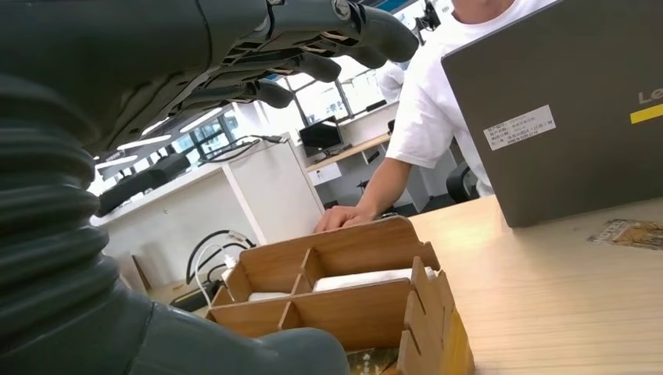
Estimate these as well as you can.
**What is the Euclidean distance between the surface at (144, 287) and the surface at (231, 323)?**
Roughly 73.0 centimetres.

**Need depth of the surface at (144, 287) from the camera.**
Approximately 87.7 centimetres.

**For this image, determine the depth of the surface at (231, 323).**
Somewhere near 28.9 centimetres.

